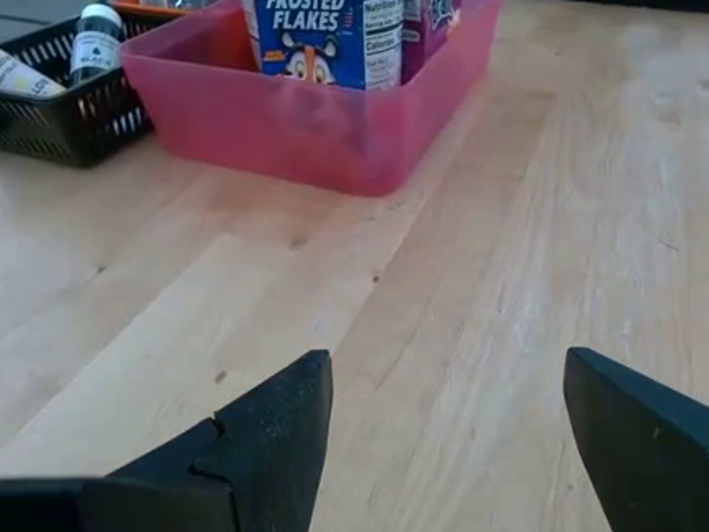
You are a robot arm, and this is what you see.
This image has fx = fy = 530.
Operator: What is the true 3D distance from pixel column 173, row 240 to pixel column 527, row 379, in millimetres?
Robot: 195
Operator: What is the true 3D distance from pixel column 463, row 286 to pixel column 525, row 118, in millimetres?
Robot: 192
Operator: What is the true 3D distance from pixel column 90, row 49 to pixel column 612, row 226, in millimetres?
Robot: 367
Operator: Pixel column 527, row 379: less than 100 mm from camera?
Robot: No
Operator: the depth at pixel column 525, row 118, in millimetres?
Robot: 381
